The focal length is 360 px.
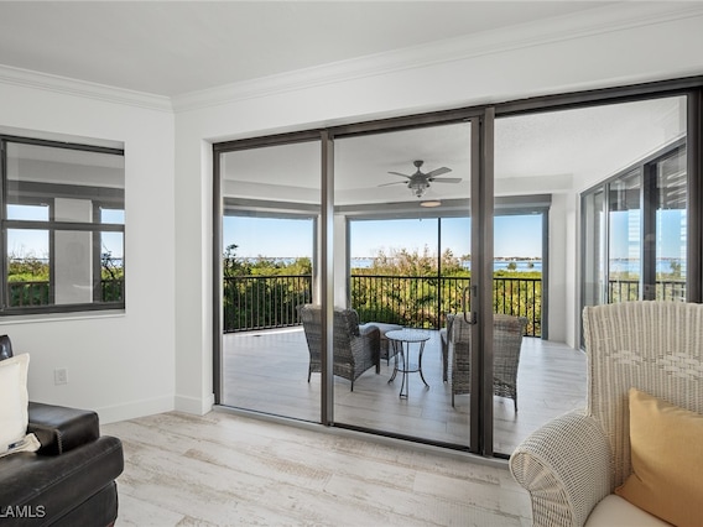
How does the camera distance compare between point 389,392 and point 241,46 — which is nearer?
point 241,46

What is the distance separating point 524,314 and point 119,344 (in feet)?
10.3

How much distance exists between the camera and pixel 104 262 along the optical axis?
3.01 m

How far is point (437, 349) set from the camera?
8.42ft

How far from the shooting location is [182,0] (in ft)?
6.21

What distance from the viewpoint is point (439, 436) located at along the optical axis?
2.47 meters

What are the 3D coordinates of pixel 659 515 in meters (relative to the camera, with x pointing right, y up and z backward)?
(0.99, -0.81, -1.13)

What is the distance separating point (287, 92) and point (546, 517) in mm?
2842

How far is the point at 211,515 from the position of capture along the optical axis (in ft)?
6.01

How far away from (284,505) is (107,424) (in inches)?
72.3

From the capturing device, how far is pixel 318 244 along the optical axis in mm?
2862

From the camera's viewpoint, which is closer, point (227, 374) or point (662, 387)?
point (662, 387)

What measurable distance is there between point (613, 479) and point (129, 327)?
3.29m

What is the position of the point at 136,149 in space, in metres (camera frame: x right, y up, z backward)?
(-1.79, 0.95, -2.99)

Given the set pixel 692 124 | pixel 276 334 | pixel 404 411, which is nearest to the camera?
pixel 692 124

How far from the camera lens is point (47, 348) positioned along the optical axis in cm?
271

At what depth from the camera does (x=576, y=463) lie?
1187 mm

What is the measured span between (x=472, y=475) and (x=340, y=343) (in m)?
1.25

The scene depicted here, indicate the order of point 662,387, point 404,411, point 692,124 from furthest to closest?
point 404,411, point 692,124, point 662,387

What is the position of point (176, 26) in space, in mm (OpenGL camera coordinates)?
(-1029, 1395, -2111)

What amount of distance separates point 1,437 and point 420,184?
2.58 meters

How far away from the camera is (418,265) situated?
2604mm
